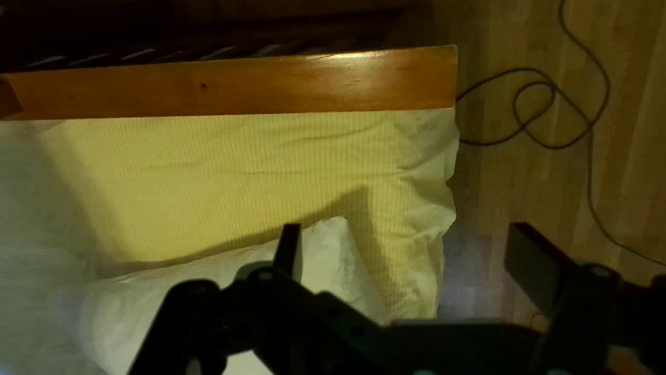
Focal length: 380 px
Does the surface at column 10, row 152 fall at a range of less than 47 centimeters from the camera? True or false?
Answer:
False
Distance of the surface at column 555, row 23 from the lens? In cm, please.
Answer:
111.6 centimeters
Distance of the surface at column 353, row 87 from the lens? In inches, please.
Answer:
16.4 inches
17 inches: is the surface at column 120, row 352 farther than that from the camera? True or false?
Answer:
True
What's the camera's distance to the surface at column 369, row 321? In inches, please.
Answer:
3.5 inches
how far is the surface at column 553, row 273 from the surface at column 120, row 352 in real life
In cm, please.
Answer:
75.1 centimeters
